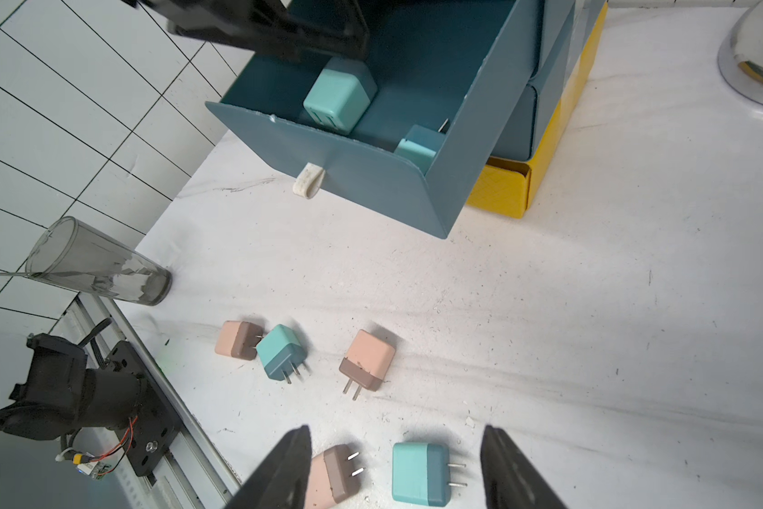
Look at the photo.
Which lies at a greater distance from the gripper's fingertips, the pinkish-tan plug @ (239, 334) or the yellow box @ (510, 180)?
pinkish-tan plug
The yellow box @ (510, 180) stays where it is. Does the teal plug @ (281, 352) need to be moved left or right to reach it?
right
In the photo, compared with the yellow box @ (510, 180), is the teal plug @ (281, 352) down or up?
down
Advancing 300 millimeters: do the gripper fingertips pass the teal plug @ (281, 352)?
yes
